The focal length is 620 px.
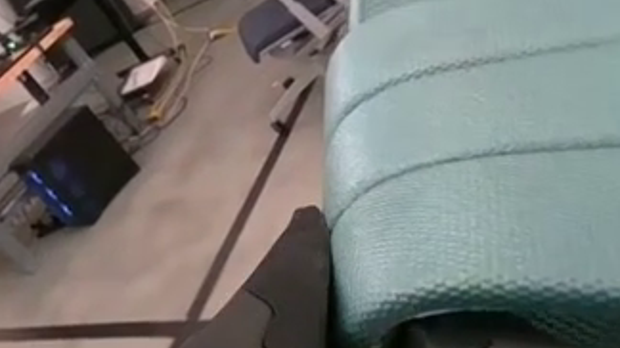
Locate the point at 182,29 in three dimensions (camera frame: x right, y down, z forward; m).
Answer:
(-1.055, -1.195, 5.004)

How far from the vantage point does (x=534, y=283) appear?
2.83 inches

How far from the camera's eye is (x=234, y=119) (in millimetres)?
3296

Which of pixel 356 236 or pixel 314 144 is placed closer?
pixel 356 236

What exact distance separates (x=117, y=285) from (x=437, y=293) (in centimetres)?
277.6

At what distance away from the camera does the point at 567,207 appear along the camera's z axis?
77 mm

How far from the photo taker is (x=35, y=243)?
3.424 meters

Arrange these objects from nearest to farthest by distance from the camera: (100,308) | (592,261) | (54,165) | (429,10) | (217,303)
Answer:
(592,261)
(429,10)
(217,303)
(100,308)
(54,165)

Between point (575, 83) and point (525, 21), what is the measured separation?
15 millimetres

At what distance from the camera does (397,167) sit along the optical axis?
0.288 feet

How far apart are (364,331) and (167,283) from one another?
2508 millimetres

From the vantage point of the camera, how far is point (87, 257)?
3.008 meters

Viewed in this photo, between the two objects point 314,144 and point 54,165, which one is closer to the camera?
point 314,144

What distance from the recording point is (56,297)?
2.859 metres

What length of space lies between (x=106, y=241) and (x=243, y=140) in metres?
0.838

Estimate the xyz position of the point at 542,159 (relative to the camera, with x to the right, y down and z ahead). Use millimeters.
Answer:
(30, -2, 81)

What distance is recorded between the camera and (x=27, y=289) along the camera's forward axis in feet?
10.091

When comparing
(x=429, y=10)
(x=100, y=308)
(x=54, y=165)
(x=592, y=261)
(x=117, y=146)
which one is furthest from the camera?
(x=117, y=146)

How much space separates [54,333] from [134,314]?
1.534ft

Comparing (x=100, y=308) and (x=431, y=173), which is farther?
(x=100, y=308)

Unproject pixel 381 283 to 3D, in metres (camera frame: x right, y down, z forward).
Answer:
(0.009, 0.013, 0.078)

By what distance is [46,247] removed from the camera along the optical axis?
10.963 ft

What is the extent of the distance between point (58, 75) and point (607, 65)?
3.967 metres
